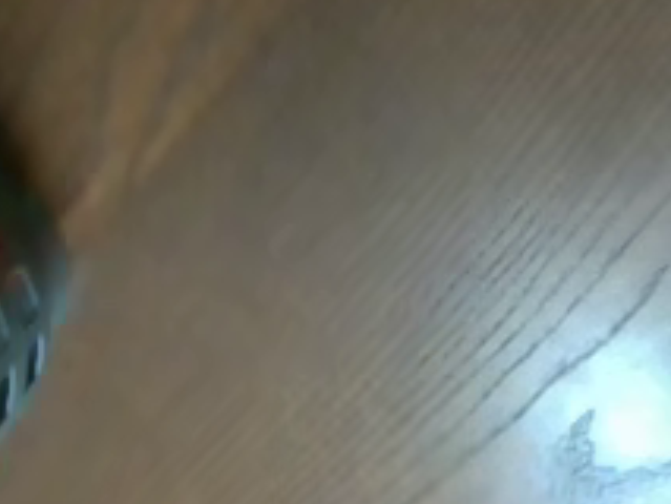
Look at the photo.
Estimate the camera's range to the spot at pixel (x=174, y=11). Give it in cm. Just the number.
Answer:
36.3
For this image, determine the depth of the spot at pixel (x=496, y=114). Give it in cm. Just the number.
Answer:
34.8
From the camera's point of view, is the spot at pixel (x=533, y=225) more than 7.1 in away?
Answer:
Yes
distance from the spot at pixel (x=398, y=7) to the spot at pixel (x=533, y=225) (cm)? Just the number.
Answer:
9.0
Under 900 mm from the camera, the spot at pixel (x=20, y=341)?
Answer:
Yes
